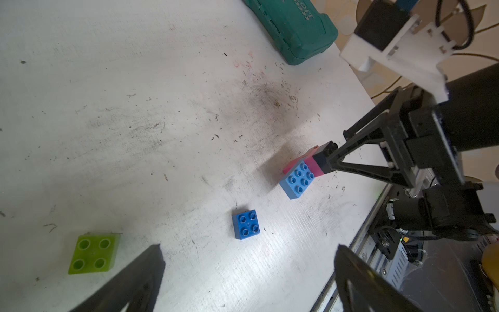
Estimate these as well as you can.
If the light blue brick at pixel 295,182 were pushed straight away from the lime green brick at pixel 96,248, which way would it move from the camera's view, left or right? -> right
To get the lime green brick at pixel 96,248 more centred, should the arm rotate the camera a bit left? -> yes
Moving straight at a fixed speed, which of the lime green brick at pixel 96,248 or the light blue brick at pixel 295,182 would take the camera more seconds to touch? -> the light blue brick
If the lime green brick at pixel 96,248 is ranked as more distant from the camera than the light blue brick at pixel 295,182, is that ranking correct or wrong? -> wrong
